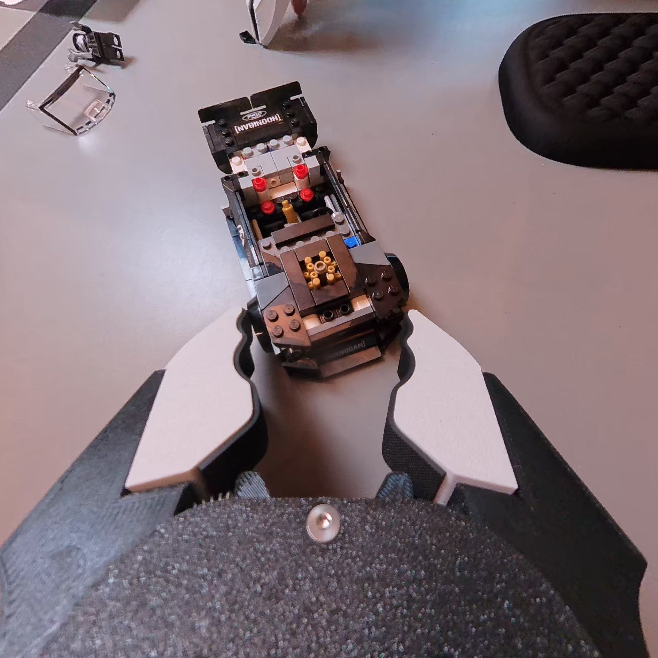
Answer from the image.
Operator: For this image, is the camera closer to the surface at x=43, y=310 or not, when compared with the surface at x=67, y=165?
1: Yes 2: No
Robot: 1
Operator: For this image, is the camera closer to the surface at x=255, y=492 or not, when compared with the surface at x=296, y=427?
1: Yes 2: No
Robot: 1
Operator: For this image, is the camera closer to the surface at x=570, y=33 or not, when compared with the surface at x=232, y=128?
1: Yes 2: No
Robot: 2
Operator: The surface at x=611, y=386: less than 10in from camera?
1: No 2: Yes
Robot: 2
